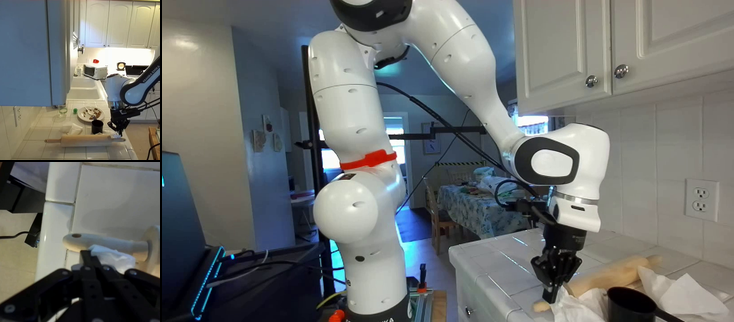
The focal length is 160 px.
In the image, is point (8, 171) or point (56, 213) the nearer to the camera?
point (56, 213)

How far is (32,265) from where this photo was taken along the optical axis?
1.229 metres

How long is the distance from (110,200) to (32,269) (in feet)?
3.739

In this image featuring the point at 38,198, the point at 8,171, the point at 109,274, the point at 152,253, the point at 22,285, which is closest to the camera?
the point at 109,274

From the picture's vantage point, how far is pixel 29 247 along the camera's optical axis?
1.200 meters

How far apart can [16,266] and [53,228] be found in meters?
1.141

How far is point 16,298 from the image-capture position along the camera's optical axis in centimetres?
8.9

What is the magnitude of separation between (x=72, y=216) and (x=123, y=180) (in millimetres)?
73

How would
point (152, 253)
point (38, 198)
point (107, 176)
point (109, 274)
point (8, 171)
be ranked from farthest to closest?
point (38, 198) > point (8, 171) > point (107, 176) > point (152, 253) > point (109, 274)

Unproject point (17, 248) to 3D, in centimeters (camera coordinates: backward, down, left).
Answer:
(-120.8, 4.7, 48.4)

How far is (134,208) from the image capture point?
0.206 meters

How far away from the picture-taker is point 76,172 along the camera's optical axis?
0.201 m

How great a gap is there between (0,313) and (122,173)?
0.624 ft

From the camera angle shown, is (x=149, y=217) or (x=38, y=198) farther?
(x=38, y=198)

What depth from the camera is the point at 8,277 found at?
1258 millimetres

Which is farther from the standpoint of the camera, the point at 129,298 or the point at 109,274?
the point at 109,274

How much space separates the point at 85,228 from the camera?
213 mm

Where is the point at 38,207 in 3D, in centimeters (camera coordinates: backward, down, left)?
(-77.2, -16.8, 19.9)

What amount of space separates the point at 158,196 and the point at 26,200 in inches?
19.12

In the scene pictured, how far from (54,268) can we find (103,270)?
113 millimetres

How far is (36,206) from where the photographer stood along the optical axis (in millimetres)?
734

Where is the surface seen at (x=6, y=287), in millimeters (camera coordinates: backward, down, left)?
(-1273, 372, 599)

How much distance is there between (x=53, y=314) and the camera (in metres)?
0.110
